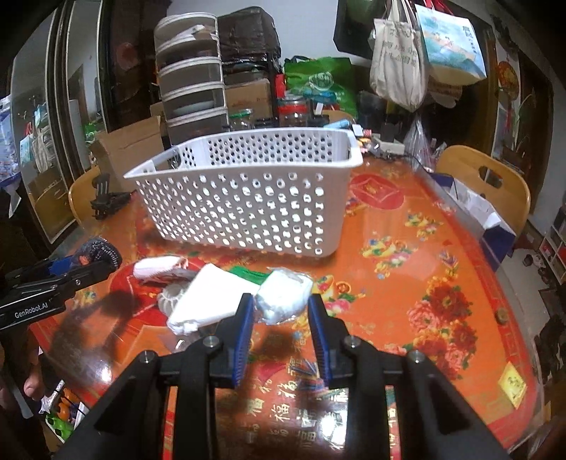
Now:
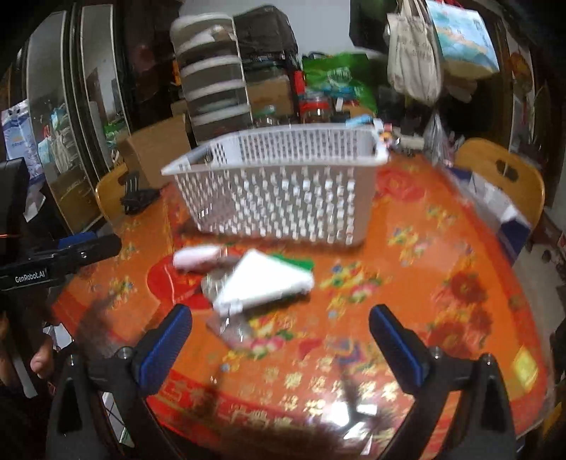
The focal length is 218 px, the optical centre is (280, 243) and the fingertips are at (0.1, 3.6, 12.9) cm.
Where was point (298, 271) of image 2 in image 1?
[259, 285]
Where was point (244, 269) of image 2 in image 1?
[200, 284]
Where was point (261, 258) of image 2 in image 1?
[219, 271]
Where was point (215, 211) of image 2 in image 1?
[176, 217]
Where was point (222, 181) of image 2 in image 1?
[182, 186]
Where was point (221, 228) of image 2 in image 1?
[184, 237]
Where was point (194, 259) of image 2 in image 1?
[152, 271]
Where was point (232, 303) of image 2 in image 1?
[186, 321]
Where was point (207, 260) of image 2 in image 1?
[164, 273]
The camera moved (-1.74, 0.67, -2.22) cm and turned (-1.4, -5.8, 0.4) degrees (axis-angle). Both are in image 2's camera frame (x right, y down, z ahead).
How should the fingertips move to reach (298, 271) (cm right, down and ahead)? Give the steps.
Same point in image 1: (259, 285)
Lens distortion: small
With the camera's turn undone = (259, 285) rotated by (1.4, 5.8, -0.4) degrees = (281, 279)
Shift in x = 281 − 298 = -17 px
Pixels from centre = 281 − 280 = 1 px
Depth = (focal length × move right − pixels from centre × move ahead) ÷ shift = (218 × (-1.74) − 1 × (-2.22)) ÷ (-17) = (-379.32 − (-2.22)) ÷ (-17) = -377.1 ÷ (-17) = 22.2 cm
Right of the camera = (x − centre x) × depth ÷ focal length = (298 − 280) × 22.2 ÷ 218 = 1.8 cm
Down from the camera = (y − centre y) × depth ÷ focal length = (271 − 243) × 22.2 ÷ 218 = 2.9 cm
From the fingertips = (right, down, depth) − fingertips = (1.8, 2.9, 22.2) − (0.1, 3.6, 12.9) = (1.7, -0.7, 9.3) cm
Would closing now pinch that exact spot? no
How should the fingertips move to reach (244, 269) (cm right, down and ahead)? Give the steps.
Same point in image 1: (200, 284)
Lens distortion: too large to triangulate
Estimated depth ≈ 21.7 cm
Right of the camera = (x − centre x) × depth ÷ focal length = (244 − 280) × 21.7 ÷ 218 = -3.6 cm
Down from the camera = (y − centre y) × depth ÷ focal length = (269 − 243) × 21.7 ÷ 218 = 2.6 cm
From the fingertips = (right, down, depth) − fingertips = (-3.6, 2.6, 21.7) − (0.1, 3.6, 12.9) = (-3.7, -1.0, 8.8) cm
Would closing now pinch that exact spot? no
